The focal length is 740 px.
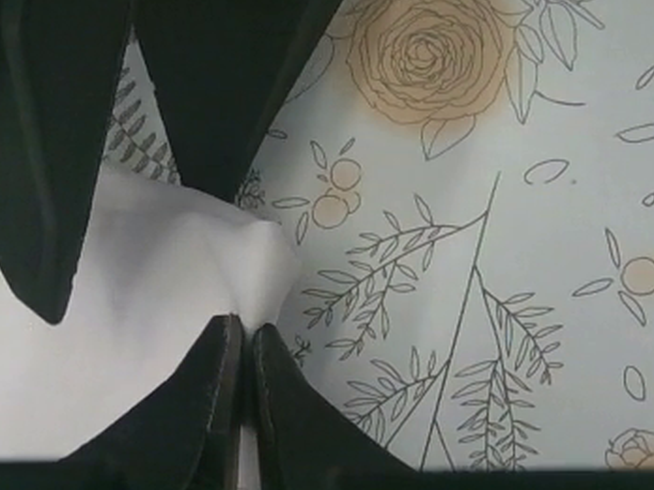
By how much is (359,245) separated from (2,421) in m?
0.11

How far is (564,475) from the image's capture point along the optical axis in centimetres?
3.5

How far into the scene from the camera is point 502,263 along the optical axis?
0.617ft

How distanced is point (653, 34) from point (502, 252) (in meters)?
0.06

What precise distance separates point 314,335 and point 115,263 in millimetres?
56

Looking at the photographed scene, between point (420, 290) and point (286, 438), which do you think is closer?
point (286, 438)

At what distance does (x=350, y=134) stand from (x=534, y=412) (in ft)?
0.27

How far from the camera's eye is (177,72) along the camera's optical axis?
18.2cm

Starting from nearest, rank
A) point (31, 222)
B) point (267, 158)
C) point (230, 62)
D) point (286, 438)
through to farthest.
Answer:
point (286, 438)
point (31, 222)
point (230, 62)
point (267, 158)

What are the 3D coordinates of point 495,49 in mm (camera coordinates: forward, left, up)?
(192, -42, 49)

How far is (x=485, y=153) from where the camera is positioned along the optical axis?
190 millimetres

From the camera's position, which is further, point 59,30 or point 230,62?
point 230,62

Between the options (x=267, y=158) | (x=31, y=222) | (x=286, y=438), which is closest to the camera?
(x=286, y=438)

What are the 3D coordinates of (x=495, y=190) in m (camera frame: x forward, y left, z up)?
(0.190, -0.042, 0.014)

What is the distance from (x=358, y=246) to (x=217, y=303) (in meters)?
0.04

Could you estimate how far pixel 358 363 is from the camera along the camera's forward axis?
191mm

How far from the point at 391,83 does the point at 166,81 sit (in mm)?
58

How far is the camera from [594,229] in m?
0.19

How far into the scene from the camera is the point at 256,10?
0.547 feet

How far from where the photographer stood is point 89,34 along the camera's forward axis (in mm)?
103

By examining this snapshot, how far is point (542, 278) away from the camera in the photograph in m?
0.19

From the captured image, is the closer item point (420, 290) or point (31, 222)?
point (31, 222)

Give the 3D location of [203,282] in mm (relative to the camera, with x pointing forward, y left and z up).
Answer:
(190, 32, -10)
